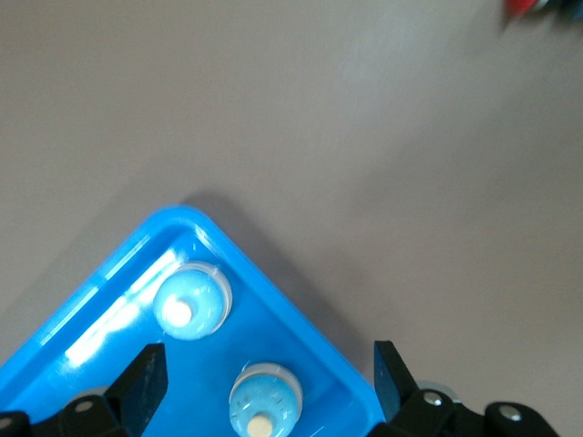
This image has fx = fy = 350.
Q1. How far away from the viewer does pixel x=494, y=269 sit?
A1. Looks like 11.7 inches.

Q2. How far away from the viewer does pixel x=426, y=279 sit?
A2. Looks like 11.9 inches.

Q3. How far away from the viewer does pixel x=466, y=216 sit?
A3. Looks like 11.6 inches.

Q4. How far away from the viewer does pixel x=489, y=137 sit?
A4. Looks like 11.2 inches.

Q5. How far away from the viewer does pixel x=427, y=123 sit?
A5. Looks like 11.3 inches.

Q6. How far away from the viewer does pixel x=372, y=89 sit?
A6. Looks like 11.3 inches.

